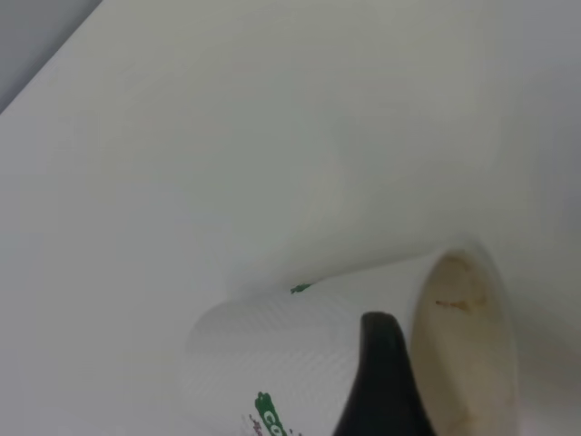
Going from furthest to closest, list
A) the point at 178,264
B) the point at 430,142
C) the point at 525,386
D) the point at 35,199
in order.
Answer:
the point at 35,199, the point at 178,264, the point at 430,142, the point at 525,386

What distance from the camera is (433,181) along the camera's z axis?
0.844 feet

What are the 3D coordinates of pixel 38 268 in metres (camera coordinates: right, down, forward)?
(-0.190, 0.032, 0.414)

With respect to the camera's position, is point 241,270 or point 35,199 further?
point 35,199

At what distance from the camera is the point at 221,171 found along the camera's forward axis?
32.5cm

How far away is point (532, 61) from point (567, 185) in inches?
2.18

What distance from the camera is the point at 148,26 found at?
361 mm

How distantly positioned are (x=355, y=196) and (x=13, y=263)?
11.57 inches

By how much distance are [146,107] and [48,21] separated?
11.0cm

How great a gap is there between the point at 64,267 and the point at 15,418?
0.425 feet

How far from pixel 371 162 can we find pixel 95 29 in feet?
0.765

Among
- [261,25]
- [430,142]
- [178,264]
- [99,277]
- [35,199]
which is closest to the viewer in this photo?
[430,142]

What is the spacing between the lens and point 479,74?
0.249m

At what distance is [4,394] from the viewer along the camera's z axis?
0.435 meters

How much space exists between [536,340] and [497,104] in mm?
102

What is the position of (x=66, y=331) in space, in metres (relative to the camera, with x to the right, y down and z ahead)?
(-0.162, 0.075, 0.395)

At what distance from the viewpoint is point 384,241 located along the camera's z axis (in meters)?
0.268

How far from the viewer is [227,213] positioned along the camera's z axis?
0.322m

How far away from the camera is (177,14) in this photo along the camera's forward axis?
0.348 m

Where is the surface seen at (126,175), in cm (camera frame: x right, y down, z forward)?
(-11.2, -3.2, 36.7)

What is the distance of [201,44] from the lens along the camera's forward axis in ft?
1.105

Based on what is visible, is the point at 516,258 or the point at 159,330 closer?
the point at 516,258

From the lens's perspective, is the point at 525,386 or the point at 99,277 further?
the point at 99,277
